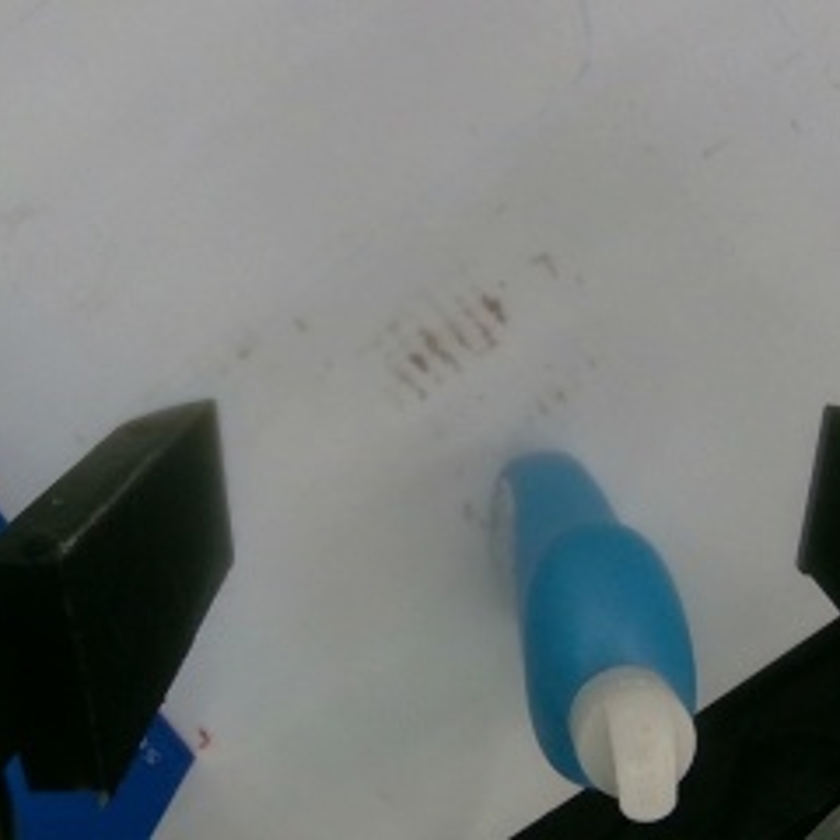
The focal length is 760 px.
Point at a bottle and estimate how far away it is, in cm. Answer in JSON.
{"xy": [603, 624], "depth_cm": 22.5}
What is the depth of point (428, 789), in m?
0.41
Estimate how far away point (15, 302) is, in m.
0.37
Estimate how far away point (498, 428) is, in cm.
38.2
